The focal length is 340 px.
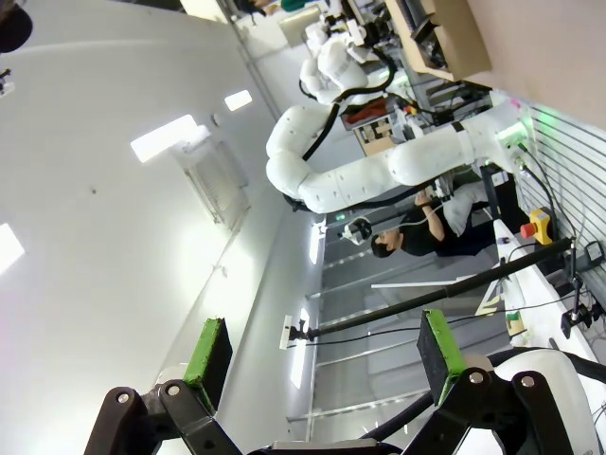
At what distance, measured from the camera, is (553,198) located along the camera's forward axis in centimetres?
71.9

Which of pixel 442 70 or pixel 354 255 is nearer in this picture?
pixel 442 70

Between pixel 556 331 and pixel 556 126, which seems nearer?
pixel 556 126

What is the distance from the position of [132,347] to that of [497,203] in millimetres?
2540

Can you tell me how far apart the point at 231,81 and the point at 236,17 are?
5.356ft

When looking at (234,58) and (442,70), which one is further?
(234,58)

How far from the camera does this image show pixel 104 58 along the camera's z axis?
2.359 metres

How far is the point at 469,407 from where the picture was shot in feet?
0.254

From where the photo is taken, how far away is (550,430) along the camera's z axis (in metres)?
0.061

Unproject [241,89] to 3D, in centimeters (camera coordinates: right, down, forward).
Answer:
(-92.3, -220.7, 486.0)

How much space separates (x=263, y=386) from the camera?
9.178 feet

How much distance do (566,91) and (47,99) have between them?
2.610 m

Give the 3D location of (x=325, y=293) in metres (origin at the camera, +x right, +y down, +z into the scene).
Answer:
(0.298, 0.770, 4.558)

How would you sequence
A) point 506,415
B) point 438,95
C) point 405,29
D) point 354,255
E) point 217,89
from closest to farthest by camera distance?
point 506,415
point 405,29
point 438,95
point 217,89
point 354,255

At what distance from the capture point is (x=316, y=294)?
4.401 metres

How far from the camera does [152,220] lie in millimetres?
2419

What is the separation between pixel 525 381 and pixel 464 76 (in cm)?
60.6

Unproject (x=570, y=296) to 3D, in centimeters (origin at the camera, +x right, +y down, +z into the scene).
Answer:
(63.7, 14.4, 63.7)

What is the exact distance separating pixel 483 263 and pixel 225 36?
5177mm

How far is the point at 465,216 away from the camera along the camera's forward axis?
2.758 meters

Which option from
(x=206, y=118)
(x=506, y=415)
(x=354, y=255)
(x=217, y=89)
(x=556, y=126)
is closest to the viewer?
(x=506, y=415)

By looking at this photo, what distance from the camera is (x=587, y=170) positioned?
20.41 inches

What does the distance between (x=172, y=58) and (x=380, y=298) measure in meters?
3.773
